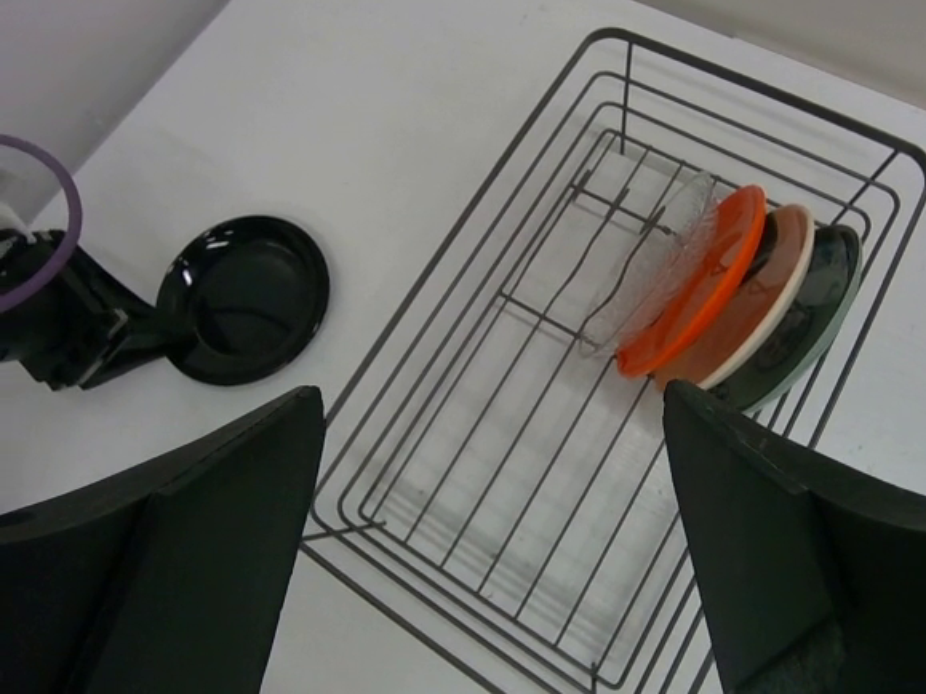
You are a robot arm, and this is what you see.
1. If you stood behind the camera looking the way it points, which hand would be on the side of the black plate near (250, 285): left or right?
Left
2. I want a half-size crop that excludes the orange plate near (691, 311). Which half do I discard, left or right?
Right
